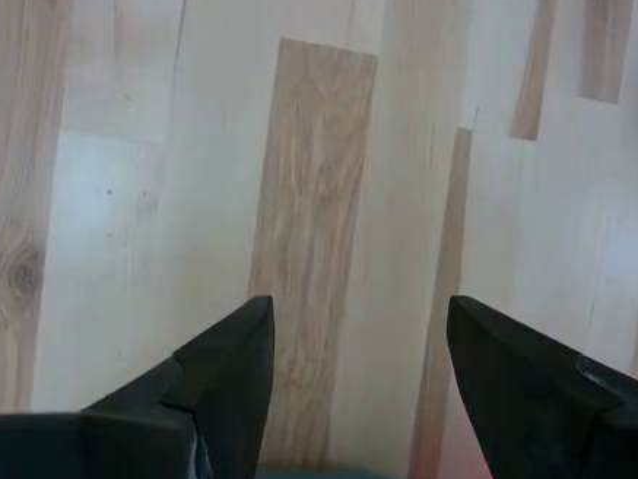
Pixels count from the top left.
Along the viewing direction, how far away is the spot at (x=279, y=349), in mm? 223 mm or so.
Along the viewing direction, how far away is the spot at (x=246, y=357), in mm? 79 mm or so.
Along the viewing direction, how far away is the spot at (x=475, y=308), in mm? 97 mm or so.
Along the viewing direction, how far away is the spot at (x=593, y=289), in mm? 250 mm or so.
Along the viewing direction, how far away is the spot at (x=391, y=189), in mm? 227 mm or so.
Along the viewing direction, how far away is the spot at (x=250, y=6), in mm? 209 mm or so.
